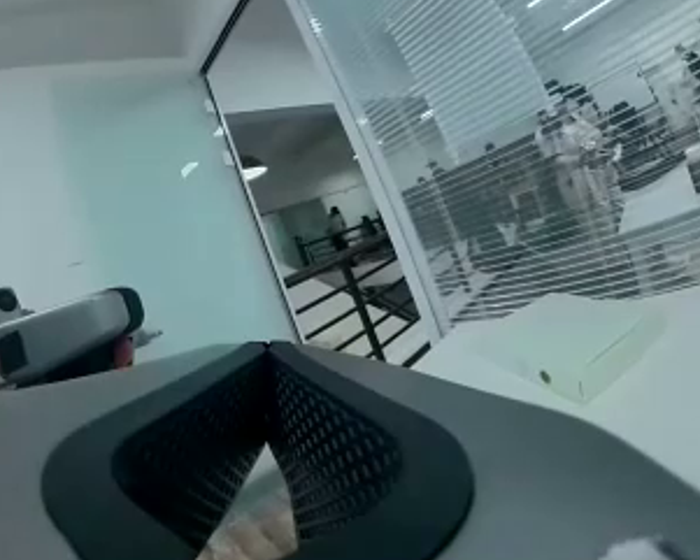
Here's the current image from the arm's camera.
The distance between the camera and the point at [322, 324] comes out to 2.46 metres.
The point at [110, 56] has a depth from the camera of 1.33 metres.
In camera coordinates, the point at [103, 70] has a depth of 1.26 metres.
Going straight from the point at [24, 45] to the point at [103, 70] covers 0.51 metres.
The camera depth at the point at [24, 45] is 1.03 metres.
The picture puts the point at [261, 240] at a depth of 1.80 metres.
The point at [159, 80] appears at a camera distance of 1.46 metres.
